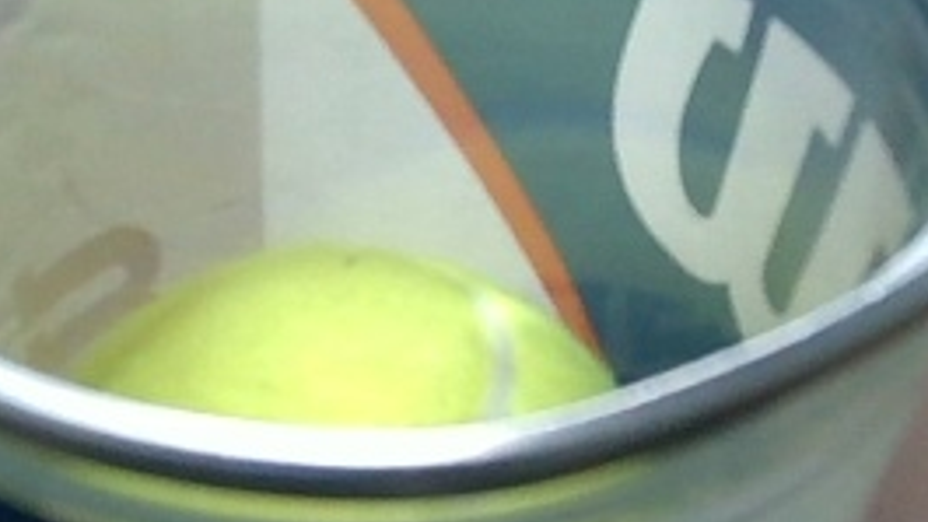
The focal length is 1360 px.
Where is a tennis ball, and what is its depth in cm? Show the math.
Location: (309, 334)
Edges: (106, 336), (572, 336)
Size in pixels = 572 - 106 = 466 px
Real size ≈ 5.5 cm
Depth = focal length × real size / size in pixels = 1360 × 5.5 / 466 = 16.1 cm
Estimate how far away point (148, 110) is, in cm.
15.0
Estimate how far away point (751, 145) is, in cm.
13.9
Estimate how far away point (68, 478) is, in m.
0.073
